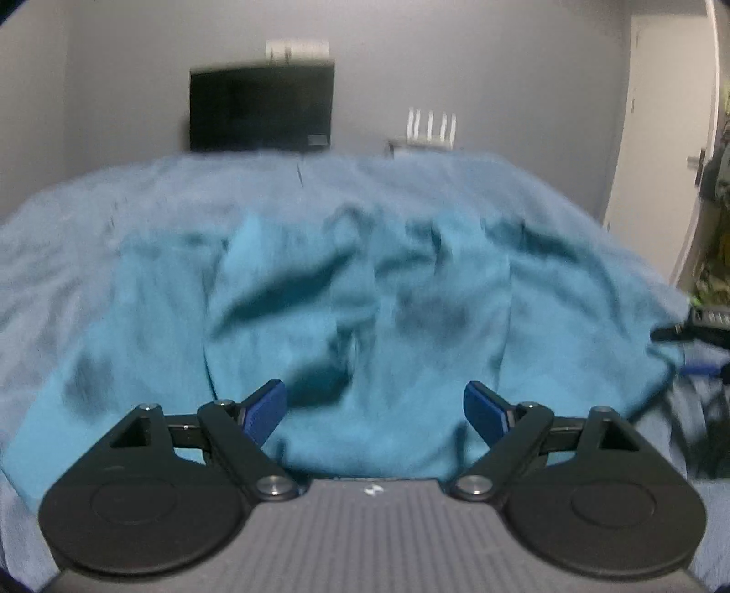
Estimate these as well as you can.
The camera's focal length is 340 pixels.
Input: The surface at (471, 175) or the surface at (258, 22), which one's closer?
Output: the surface at (471, 175)
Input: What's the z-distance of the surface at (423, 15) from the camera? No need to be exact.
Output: Around 1.5 m.
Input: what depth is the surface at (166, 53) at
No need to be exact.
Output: Approximately 1.3 m.
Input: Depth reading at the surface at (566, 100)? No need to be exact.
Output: 1.8 m.
